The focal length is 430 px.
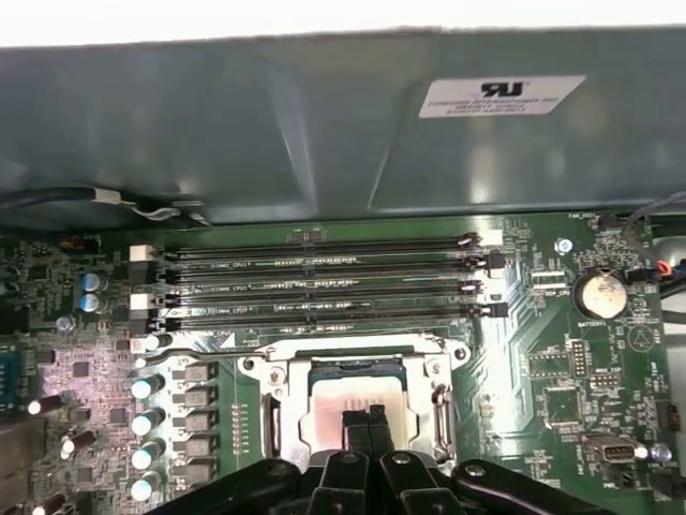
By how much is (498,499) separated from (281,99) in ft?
0.34

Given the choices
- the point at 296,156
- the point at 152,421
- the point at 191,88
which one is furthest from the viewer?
the point at 152,421

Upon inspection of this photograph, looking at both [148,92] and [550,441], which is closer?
[148,92]

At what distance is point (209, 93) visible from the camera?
84 millimetres

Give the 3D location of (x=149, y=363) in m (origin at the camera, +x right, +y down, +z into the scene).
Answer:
(-0.085, 0.045, 0.188)

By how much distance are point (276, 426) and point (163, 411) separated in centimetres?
5.0

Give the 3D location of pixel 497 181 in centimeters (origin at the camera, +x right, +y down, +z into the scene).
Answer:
(5.6, -2.9, 15.2)

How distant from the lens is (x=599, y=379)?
191 millimetres

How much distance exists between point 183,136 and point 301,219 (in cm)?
9.5

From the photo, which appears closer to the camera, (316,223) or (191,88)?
(191,88)

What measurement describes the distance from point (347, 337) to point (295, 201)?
0.06 metres

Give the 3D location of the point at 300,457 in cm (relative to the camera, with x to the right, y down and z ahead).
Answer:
(-1.7, 8.2, 17.8)

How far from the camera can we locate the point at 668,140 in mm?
119

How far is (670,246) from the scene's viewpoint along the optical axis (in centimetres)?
21.3

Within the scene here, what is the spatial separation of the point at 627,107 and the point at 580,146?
0.02 metres

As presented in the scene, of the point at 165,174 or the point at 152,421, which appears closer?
the point at 165,174

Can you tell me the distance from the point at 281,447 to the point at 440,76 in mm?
158

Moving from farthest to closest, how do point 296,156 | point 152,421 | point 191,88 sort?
point 152,421, point 296,156, point 191,88

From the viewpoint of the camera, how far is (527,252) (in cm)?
19.6

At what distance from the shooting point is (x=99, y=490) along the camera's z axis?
182 millimetres

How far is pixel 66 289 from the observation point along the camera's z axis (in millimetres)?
191

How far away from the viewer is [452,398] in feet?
0.61

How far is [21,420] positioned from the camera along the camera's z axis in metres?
0.17
